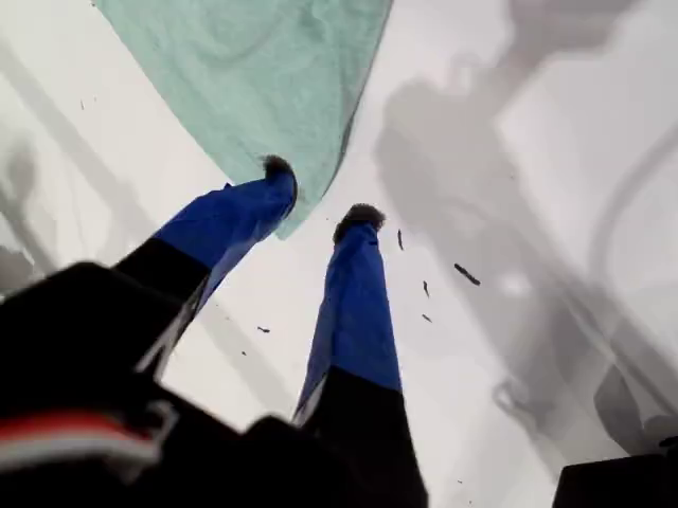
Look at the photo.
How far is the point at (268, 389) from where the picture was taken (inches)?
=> 14.2in.
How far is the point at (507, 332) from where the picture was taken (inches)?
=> 9.9in.
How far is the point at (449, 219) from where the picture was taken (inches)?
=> 10.0in.
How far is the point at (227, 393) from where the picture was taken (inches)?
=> 15.2in.
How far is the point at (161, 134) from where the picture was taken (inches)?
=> 14.0in.
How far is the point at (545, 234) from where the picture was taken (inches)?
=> 9.1in.
